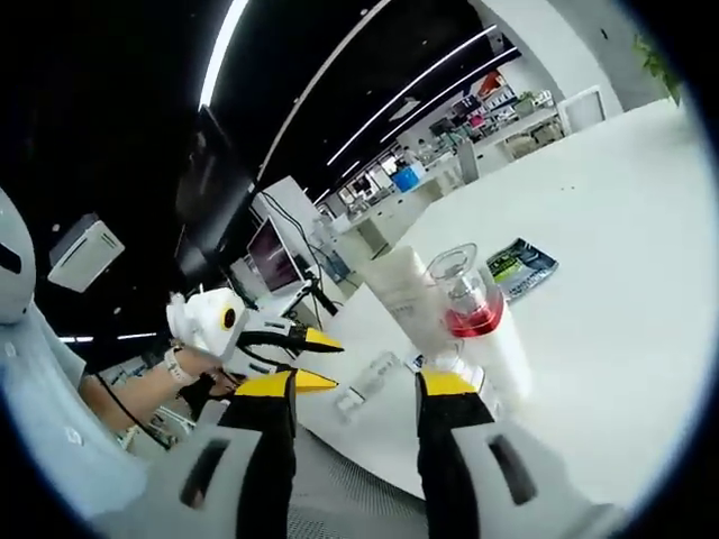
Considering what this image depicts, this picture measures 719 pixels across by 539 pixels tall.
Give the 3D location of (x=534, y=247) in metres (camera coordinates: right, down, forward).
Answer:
(0.304, -0.035, 0.319)

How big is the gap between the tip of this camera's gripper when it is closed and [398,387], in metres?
0.211

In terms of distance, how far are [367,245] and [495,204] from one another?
3358mm

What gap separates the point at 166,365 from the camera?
0.230m

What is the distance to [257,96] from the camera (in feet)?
6.643

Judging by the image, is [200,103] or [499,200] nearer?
[499,200]

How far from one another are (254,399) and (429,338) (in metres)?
0.139

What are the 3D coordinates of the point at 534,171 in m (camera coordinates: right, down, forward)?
(0.586, -0.320, 0.565)

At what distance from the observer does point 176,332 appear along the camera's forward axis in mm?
184

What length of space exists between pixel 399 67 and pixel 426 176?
220.0 centimetres

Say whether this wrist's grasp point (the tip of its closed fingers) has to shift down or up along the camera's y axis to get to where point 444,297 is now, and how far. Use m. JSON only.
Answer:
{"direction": "up", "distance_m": 0.037}

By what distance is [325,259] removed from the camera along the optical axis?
14.028 ft

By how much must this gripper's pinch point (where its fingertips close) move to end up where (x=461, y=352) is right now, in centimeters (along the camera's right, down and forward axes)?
(5.7, -0.1, 0.9)

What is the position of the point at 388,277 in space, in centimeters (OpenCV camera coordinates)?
(2.4, 0.7, 17.4)

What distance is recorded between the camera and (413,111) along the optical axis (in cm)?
458.5

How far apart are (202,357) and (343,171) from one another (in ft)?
19.016

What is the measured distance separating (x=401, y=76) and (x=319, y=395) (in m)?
4.632

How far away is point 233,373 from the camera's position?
0.742 ft

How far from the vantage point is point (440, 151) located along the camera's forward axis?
444.6 cm

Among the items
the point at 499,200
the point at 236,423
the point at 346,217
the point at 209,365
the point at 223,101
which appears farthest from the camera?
the point at 346,217

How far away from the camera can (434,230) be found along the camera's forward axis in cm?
78.9

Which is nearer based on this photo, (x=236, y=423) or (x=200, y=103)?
(x=236, y=423)

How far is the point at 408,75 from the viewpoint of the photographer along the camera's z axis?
10.334 ft

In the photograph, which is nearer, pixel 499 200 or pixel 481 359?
pixel 481 359

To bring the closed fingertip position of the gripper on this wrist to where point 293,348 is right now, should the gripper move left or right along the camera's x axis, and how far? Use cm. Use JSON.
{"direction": "left", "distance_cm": 8.8}

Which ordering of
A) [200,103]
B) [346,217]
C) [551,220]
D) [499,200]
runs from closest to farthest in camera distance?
[551,220] < [499,200] < [200,103] < [346,217]

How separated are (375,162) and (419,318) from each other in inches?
225.33
